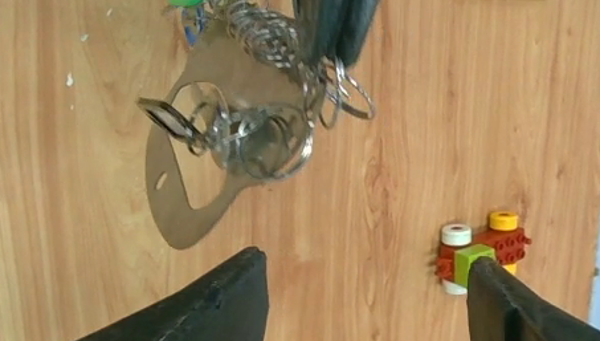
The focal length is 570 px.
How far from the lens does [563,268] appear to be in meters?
0.624

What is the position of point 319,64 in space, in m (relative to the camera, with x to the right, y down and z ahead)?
(0.006, -0.026, 0.144)

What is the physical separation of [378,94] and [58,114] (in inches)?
9.09

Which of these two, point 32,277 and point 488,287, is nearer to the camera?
point 488,287

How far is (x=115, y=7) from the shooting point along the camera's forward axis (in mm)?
365

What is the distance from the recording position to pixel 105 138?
37.3cm

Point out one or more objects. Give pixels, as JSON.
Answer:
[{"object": "black tag", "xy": [164, 120]}, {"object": "keyring", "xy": [190, 177]}]

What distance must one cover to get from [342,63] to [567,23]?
1.681 feet

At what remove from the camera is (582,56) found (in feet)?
1.907

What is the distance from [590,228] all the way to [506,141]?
7.77 inches

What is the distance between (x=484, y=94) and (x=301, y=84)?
1.331 ft

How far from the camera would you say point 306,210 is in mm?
448

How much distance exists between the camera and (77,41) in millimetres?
359

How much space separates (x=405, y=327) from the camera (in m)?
0.518

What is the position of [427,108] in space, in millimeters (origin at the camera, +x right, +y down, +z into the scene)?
(113, -55, 490)

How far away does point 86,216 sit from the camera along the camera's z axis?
37.5 cm

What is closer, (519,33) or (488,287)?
(488,287)
